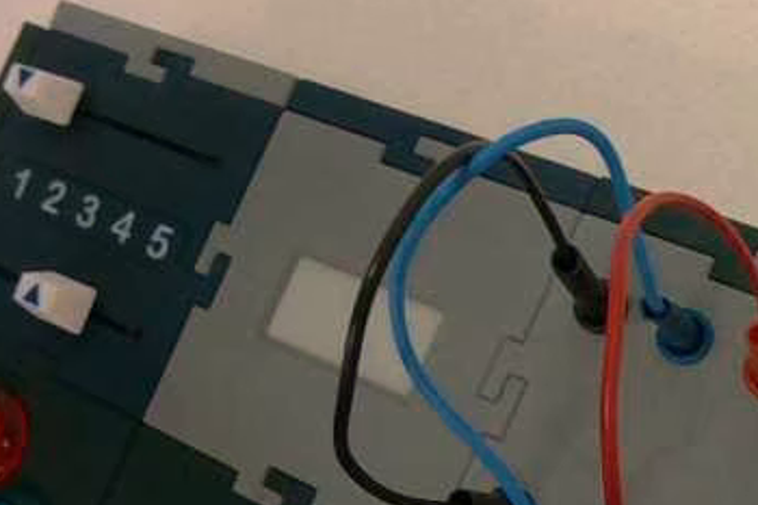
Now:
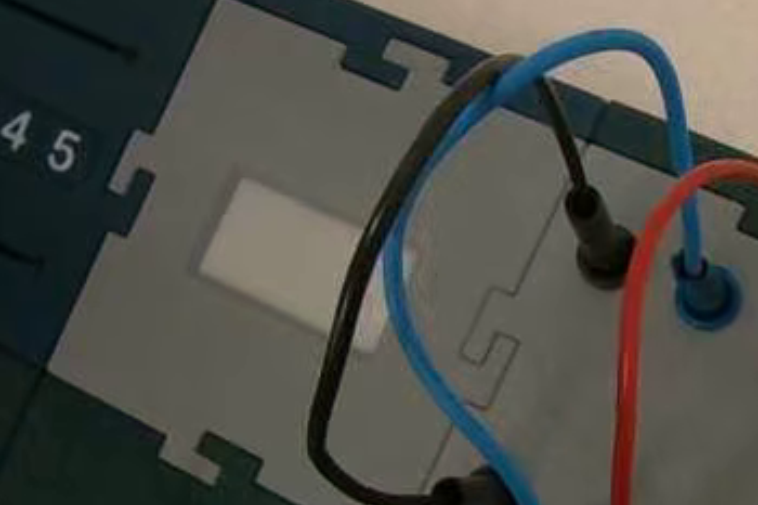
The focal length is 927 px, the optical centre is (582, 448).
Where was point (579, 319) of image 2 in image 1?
[577, 360]
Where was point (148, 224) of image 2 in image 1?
[225, 297]
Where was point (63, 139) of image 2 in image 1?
[160, 232]
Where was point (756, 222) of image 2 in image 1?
[725, 270]
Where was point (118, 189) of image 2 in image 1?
[201, 270]
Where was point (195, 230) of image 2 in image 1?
[264, 301]
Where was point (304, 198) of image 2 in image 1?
[351, 270]
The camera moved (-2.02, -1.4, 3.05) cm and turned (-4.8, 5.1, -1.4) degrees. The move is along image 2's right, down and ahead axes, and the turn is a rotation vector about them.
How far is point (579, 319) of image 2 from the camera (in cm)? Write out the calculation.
In image 1: (577, 360)
Lens distortion: small
With the camera's turn undone = (577, 360) rotated by (4.8, -5.1, 1.4) degrees = (497, 279)
Shift in x = 497 - 579 = -82 px
Pixels from centre = 497 - 582 = -85 px
Depth = (focal length × move right - pixels from centre × move ahead) / shift = (927 × (-2.02) - (-85) × 3.05) / (-82) = (-1872.54 - (-259.25)) / (-82) = -1613.29 / (-82) = 19.7 cm
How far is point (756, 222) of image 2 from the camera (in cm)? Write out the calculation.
In image 1: (725, 270)
Lens distortion: small
With the camera's turn undone = (725, 270) rotated by (4.8, -5.1, 1.4) degrees = (649, 193)
Shift in x = 649 - 756 = -107 px
Pixels from centre = 649 - 582 = 67 px
Depth = (focal length × move right - pixels from centre × move ahead) / shift = (927 × (-2.02) - 67 × 3.05) / (-107) = (-1872.54 - 204.35) / (-107) = -2076.89 / (-107) = 19.4 cm
